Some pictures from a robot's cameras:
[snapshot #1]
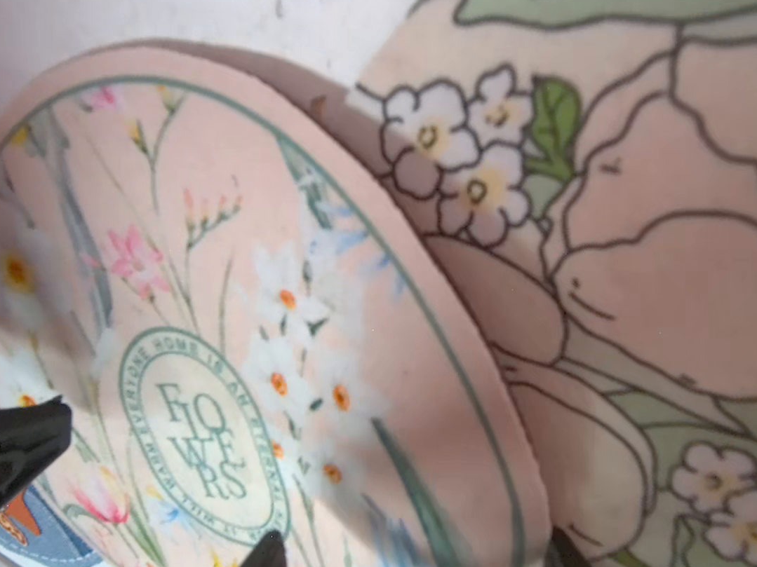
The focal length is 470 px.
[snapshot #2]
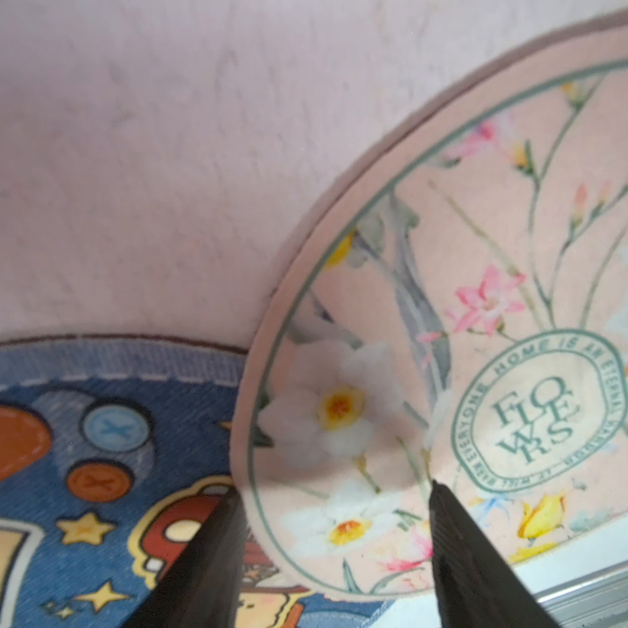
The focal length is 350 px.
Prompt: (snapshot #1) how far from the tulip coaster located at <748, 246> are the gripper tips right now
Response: Roughly 0.078 metres.

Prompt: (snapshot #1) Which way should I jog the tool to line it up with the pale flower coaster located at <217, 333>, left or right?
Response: Left.

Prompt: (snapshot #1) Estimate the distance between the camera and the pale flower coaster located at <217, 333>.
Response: Roughly 0.111 metres.

